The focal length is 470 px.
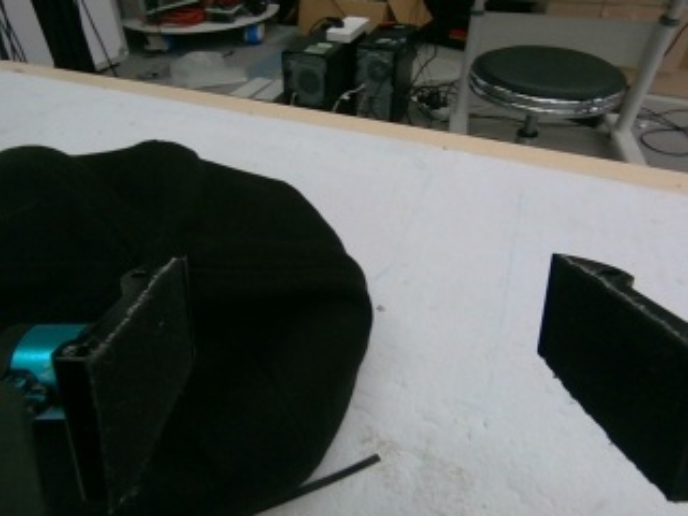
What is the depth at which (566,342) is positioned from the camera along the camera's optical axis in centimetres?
9.6

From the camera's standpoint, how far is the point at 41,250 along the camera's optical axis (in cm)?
17.1

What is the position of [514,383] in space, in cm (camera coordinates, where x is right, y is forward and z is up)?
(8.5, 23.7, -6.3)

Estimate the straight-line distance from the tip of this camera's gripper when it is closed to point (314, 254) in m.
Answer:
0.10

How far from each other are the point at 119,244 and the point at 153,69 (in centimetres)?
261.7

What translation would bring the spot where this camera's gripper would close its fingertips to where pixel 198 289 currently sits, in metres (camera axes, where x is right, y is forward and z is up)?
(-0.057, 0.061, -0.005)

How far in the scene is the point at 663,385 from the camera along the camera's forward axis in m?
0.07

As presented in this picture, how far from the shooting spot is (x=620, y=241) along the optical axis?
326 mm

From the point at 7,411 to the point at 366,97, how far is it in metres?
1.77

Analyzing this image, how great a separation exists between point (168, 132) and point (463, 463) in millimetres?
387

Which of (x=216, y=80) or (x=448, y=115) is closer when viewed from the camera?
(x=448, y=115)

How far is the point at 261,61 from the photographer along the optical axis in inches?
99.64

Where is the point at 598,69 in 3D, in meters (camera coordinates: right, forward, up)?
(0.548, 1.034, 0.406)

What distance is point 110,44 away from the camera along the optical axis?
2292mm

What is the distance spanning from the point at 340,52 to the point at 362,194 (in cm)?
136.7

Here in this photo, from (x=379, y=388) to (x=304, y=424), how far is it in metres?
0.06

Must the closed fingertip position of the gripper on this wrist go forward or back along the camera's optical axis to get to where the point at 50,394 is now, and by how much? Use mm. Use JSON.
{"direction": "back", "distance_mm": 47}

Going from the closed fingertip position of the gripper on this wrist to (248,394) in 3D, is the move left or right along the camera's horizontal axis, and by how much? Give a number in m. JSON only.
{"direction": "left", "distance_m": 0.039}

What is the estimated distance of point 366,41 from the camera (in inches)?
64.93

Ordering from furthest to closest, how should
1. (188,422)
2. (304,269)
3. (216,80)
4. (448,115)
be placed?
1. (216,80)
2. (448,115)
3. (304,269)
4. (188,422)

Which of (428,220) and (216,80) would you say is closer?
(428,220)

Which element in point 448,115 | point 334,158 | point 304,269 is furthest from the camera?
point 448,115

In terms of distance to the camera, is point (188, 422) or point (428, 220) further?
point (428, 220)

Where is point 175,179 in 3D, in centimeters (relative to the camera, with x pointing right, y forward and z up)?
(-8.5, 23.0, 3.9)

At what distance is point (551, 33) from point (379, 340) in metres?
1.69

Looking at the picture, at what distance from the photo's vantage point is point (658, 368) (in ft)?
0.24

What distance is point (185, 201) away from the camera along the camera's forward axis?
0.21 metres
